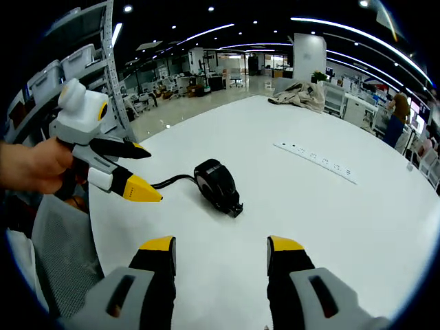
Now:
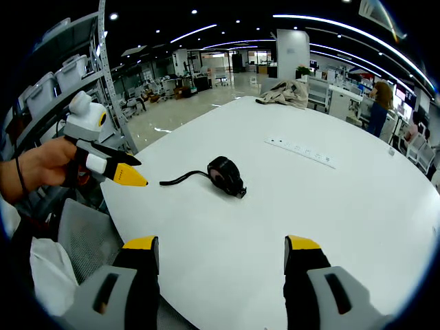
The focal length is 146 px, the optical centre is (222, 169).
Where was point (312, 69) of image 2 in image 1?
[328, 77]
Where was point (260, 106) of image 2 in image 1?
[272, 106]
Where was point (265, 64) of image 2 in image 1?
[280, 69]
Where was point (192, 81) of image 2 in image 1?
[206, 80]
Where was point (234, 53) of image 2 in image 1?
[250, 55]
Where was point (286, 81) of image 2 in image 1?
[302, 82]
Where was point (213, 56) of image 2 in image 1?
[229, 57]
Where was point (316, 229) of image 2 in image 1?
[327, 266]
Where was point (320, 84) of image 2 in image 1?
[336, 92]
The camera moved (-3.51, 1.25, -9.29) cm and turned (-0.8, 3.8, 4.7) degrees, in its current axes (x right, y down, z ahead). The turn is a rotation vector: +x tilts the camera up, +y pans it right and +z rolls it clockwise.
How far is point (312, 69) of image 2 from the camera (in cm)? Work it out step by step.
Match in image 1: (328, 77)
Lens distortion: too large to triangulate
Depth ≈ 367.0 cm
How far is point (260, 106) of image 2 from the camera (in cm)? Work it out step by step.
Match in image 1: (272, 106)
Lens distortion: too large to triangulate
Depth ≈ 86.7 cm
